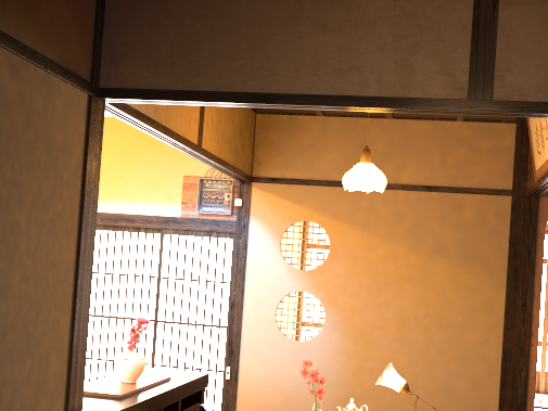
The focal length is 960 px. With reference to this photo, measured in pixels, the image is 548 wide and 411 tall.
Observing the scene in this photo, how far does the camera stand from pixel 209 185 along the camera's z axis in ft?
27.2

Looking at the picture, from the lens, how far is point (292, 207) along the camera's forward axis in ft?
26.8

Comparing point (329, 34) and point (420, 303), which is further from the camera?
point (420, 303)

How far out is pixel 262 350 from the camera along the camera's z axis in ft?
26.6

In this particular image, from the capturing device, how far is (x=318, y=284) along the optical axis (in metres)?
8.08

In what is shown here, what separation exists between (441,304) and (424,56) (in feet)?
13.3

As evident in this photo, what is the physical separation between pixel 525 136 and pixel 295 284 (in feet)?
7.31

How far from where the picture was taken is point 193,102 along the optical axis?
4355mm

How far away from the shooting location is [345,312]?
8022 mm

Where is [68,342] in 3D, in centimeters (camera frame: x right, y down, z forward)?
(-92, 61, 424)

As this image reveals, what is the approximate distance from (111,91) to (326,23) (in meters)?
1.02

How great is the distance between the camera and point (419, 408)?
310 inches

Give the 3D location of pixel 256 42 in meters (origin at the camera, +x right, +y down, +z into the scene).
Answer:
(-0.08, -0.72, 4.31)

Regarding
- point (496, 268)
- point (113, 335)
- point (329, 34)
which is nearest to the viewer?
point (329, 34)

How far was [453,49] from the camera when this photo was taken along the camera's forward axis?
4.17m

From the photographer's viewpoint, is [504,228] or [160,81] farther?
[504,228]

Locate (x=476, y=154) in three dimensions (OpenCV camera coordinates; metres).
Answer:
(1.65, -0.41, 7.95)

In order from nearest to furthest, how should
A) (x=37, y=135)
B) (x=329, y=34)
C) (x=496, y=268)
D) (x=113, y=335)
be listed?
(x=37, y=135) < (x=329, y=34) < (x=496, y=268) < (x=113, y=335)

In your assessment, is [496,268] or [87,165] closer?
[87,165]

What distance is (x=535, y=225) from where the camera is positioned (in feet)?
25.7

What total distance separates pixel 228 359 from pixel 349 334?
1055 millimetres

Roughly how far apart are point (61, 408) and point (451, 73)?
2.24 metres

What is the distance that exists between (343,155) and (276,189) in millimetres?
633
